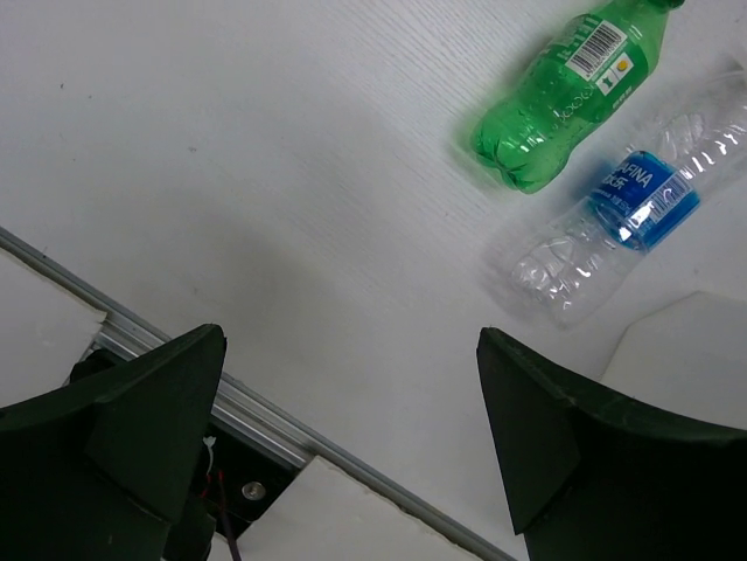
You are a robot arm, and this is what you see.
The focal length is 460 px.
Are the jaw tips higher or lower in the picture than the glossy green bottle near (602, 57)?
lower
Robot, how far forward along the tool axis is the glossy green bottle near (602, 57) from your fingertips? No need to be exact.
18 cm
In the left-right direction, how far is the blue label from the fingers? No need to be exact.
right: 18 cm
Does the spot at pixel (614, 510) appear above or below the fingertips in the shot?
below
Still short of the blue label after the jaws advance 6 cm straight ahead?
yep
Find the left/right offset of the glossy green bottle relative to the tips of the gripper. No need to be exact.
right: 14 cm
